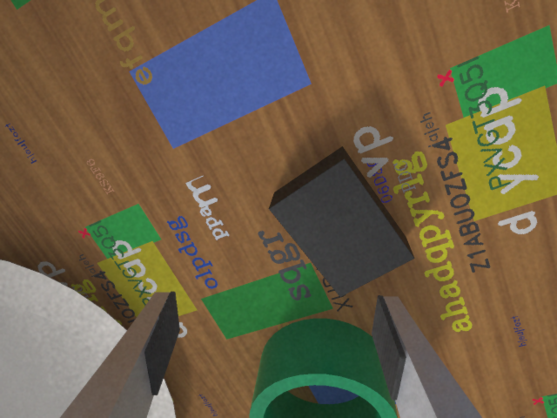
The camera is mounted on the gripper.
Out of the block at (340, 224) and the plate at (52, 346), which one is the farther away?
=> The plate
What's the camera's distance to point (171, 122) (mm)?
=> 216mm
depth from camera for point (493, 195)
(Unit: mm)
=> 211mm
